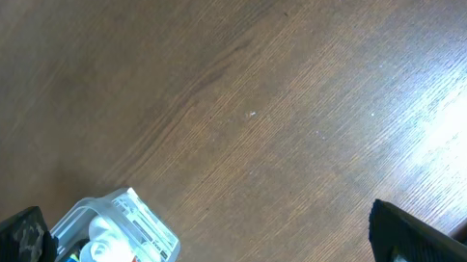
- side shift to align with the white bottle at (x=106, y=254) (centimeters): left by 10.0
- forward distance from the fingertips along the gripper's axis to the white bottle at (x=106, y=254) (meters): 0.178
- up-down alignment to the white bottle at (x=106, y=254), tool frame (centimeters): down by 22.3
